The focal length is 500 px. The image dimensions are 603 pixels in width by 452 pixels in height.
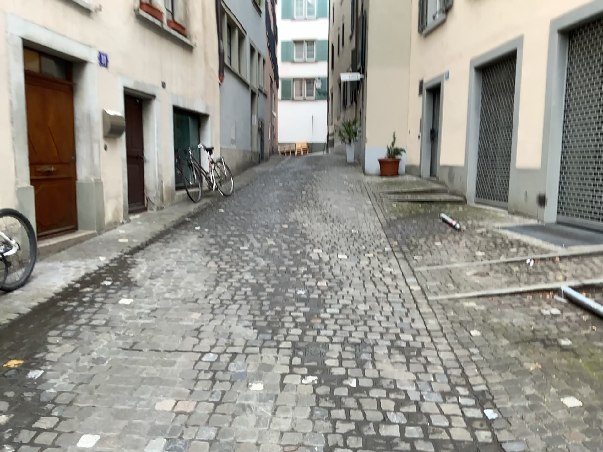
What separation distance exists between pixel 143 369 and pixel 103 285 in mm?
1619

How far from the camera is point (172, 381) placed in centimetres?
274

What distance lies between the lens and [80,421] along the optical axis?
2367 mm

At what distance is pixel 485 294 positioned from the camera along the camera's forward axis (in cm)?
405

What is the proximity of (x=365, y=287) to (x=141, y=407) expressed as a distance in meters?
2.30

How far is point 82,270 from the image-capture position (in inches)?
182

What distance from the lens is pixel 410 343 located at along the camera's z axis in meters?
3.23

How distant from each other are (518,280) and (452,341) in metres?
1.41

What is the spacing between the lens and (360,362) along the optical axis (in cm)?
297

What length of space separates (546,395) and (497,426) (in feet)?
1.34

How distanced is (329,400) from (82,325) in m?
1.86

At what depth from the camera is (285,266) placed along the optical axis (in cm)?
487

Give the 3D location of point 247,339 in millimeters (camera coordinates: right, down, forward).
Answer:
(-321, 737, 3264)

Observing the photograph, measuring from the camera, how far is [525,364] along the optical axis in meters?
2.90

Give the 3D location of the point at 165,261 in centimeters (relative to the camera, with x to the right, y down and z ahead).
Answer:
(-132, 35, 499)

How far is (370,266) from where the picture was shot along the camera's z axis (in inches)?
193

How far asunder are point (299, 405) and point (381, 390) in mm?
466

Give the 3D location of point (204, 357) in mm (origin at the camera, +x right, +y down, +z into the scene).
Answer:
(-550, 791, 3000)
